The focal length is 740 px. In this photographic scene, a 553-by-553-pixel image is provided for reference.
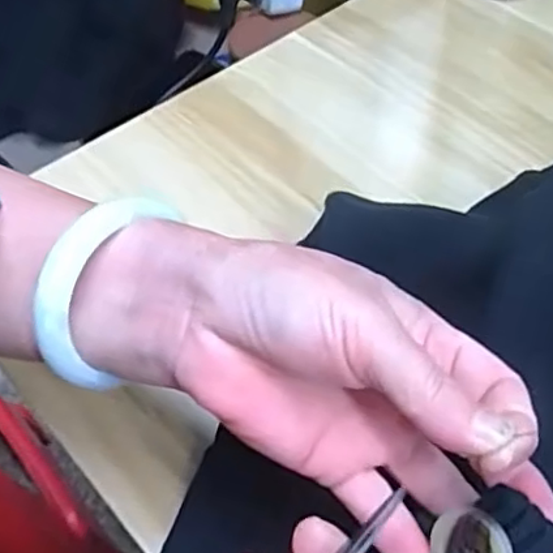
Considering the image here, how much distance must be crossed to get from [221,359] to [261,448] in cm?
3.3

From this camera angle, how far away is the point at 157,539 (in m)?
0.349

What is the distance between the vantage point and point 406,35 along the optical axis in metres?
0.566

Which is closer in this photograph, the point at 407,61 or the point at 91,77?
the point at 407,61

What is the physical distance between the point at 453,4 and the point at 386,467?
458mm

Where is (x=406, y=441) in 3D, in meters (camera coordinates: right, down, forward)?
(0.043, 0.054, 0.241)

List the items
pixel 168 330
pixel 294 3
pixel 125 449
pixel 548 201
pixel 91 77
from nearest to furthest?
pixel 168 330 → pixel 548 201 → pixel 125 449 → pixel 294 3 → pixel 91 77

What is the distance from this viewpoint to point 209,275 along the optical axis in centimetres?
22.7

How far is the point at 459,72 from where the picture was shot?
1.738 feet

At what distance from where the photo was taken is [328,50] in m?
0.559

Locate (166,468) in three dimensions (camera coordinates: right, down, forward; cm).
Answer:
(-5.3, 9.4, 37.0)

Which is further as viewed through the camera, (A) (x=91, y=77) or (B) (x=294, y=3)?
(A) (x=91, y=77)

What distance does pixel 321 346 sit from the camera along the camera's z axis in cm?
20.9

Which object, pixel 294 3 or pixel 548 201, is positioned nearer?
pixel 548 201

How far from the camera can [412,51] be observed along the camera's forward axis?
55.2 cm

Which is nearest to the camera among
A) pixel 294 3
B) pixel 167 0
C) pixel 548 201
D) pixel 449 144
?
pixel 548 201

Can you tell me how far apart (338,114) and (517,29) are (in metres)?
0.168

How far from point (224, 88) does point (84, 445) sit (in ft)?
0.903

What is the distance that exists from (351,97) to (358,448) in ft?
1.133

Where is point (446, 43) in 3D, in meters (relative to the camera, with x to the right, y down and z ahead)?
(0.131, -0.179, 0.554)

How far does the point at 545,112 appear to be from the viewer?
19.72 inches

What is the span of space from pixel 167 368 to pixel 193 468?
0.143 m

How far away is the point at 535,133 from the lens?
1.613ft
